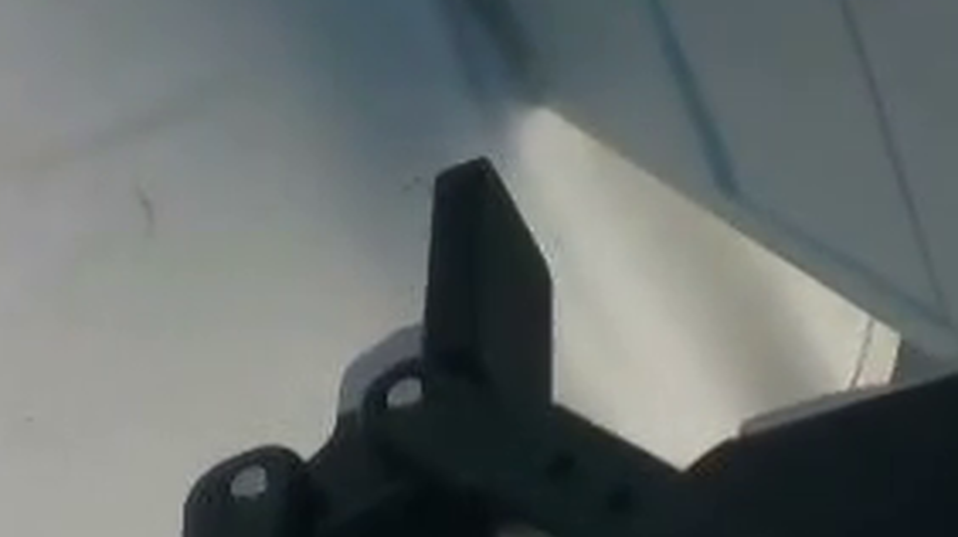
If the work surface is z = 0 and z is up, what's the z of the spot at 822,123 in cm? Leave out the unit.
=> 15
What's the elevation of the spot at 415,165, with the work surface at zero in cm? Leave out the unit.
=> 0
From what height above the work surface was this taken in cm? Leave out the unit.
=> 45
